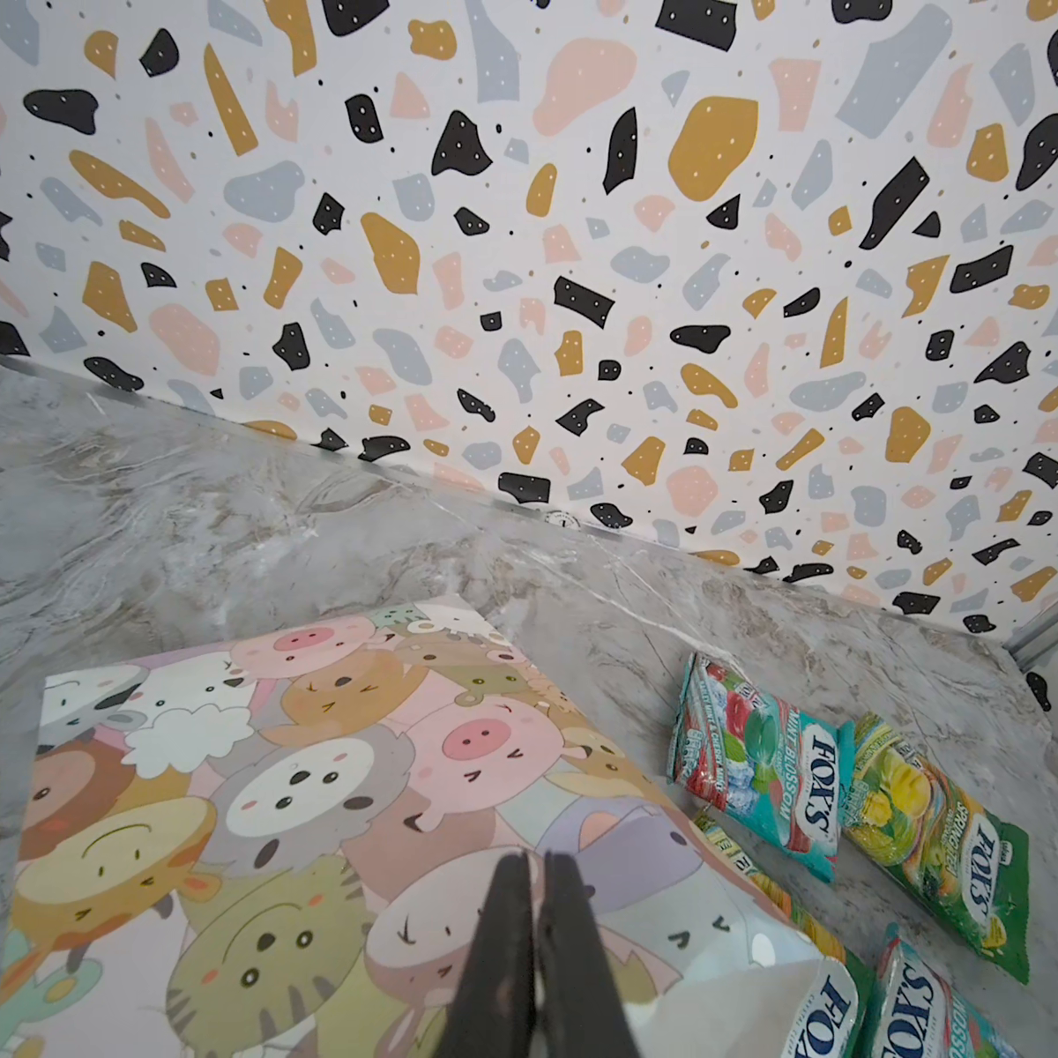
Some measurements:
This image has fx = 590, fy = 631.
If the camera pans right, does the teal packet near (759, 758) leave the frame earlier or later than whatever is at the centre right now? Later.
Which way, left or right, should you tell someone standing behind the camera and facing the same way to turn so the teal packet near (759, 758) is straight ahead? Right.
If you stood in front of the camera looking at it, would the green packet near (953, 853) be on your left? Yes.
For someone facing the lens head-on, which arm, right or left, would have to reach across their body to touch the green packet near (953, 853)? Right.
